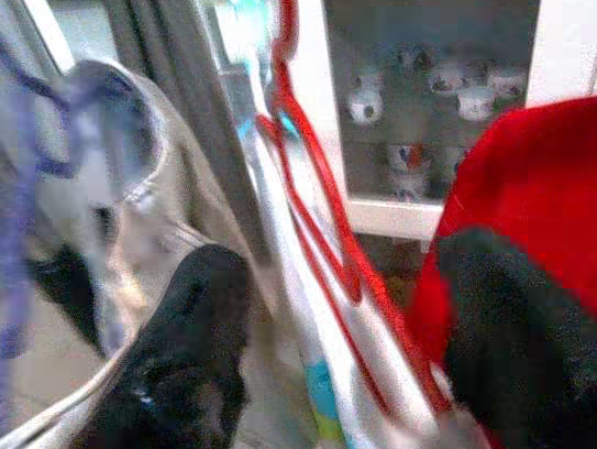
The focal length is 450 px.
pixel x=335, y=65 z-depth (metres): 0.69
distant one of pixel x=188, y=361, pixel x=155, y=183: pixel x=155, y=183
pixel x=360, y=111 depth beyond pixel x=571, y=390 (metres): 0.67
pixel x=568, y=298-pixel x=540, y=76 closer to camera: pixel x=568, y=298
measured distance pixel x=568, y=298 to pixel x=335, y=65 (metres): 0.68
measured distance pixel x=360, y=111 to pixel x=571, y=390 (metres): 0.71
pixel x=188, y=361–pixel x=540, y=76 distance (metres): 0.56
